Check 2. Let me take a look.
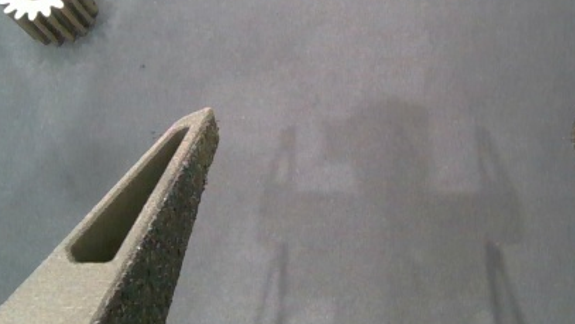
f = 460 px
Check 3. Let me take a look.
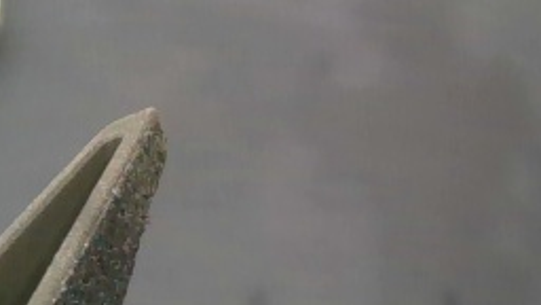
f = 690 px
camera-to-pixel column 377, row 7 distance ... 16.2 inches
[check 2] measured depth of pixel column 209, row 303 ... 9.0 inches
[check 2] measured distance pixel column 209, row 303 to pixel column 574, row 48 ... 9.6 inches
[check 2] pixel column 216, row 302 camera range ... 9.0 inches
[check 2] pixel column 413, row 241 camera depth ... 8.8 inches
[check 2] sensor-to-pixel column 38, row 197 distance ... 10.3 inches
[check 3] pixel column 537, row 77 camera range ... 15.6 inches
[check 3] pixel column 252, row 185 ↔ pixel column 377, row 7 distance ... 5.2 inches
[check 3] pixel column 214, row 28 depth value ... 16.4 inches
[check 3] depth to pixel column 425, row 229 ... 15.0 inches
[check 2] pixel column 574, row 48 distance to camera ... 9.7 inches
